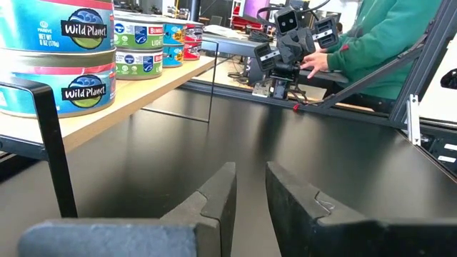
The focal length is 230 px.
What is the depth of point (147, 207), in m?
0.31
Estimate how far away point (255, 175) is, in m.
0.40
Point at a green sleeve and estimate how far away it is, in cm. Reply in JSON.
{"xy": [394, 35], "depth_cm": 71.6}
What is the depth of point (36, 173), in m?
0.33
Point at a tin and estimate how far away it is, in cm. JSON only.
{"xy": [138, 63], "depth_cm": 26.1}
